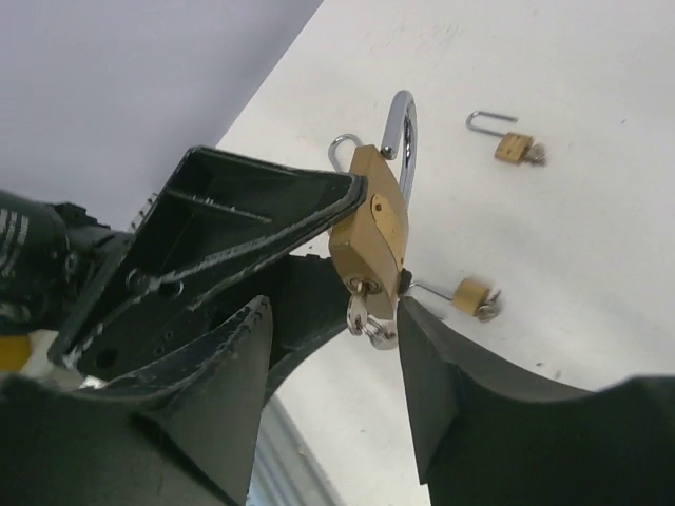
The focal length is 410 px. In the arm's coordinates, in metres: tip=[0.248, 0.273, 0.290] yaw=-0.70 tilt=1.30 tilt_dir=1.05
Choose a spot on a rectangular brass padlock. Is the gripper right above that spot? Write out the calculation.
Rectangular brass padlock: pixel (366, 245)
Where the gripper would land: (500, 368)
Gap right in the image: about 0.011 m (as if seen from straight overhead; perspective puts the point's pixel left of the landing spot)
Gap up in the image: about 0.023 m
Image right, in the arm's axes = (cos(yaw), sin(yaw)) = (cos(-0.70), sin(-0.70)) = (0.765, -0.644)
Image up, in the arm's axes = (-sin(yaw), cos(yaw)) = (0.644, 0.765)
Move = gap right * image right + gap up * image up = 0.011 * (0.765, -0.644) + 0.023 * (0.644, 0.765) = (0.023, 0.011) m
Target = tip + move = (0.248, 0.273) + (0.023, 0.011) = (0.271, 0.284) m
Length of the move = sqrt(0.023^2 + 0.011^2) = 0.025 m
Lined up (within 0.02 m)? 0.025 >= 0.02, so no
